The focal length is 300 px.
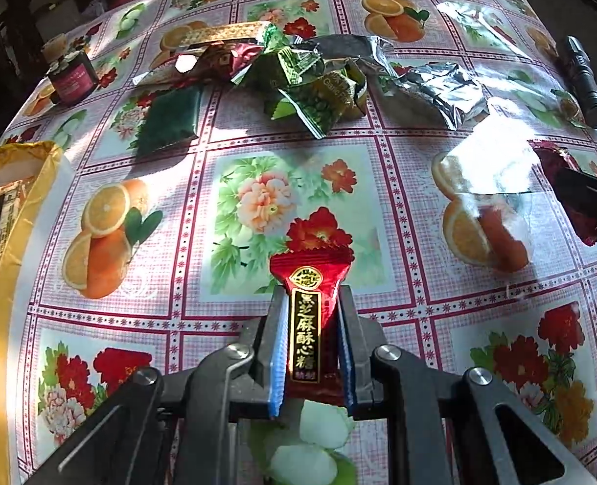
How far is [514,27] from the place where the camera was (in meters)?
0.24

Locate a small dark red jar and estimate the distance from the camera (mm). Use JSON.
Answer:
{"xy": [71, 76], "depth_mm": 233}

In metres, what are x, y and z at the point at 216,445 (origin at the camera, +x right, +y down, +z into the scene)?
(-0.017, 0.041, 0.050)

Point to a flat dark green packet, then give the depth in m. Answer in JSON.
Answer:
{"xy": [169, 120], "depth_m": 0.203}

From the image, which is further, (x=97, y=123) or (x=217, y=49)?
(x=97, y=123)

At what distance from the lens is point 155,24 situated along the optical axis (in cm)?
29.6

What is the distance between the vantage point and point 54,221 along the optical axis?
18.0cm

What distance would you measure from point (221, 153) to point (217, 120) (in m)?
0.04

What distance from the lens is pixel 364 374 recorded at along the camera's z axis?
2.95 inches

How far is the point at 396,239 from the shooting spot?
0.509 ft

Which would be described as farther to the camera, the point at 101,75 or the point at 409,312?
the point at 101,75

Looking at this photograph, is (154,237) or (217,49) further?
(217,49)

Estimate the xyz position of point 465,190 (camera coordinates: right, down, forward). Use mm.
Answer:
(104, -31, 165)

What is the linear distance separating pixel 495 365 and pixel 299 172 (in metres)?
0.16

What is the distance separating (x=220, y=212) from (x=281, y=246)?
0.04 meters

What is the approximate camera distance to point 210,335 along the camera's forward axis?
0.14 metres

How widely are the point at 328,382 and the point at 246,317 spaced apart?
0.06 m

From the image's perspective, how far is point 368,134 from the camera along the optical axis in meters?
0.19

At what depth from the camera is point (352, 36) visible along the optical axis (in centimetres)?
21.9
